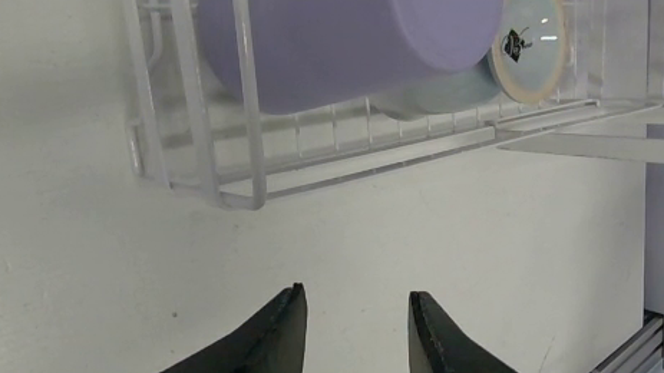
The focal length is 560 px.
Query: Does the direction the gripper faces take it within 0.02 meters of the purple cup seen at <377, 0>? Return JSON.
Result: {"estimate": false}
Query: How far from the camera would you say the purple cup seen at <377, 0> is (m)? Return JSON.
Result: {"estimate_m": 0.190}
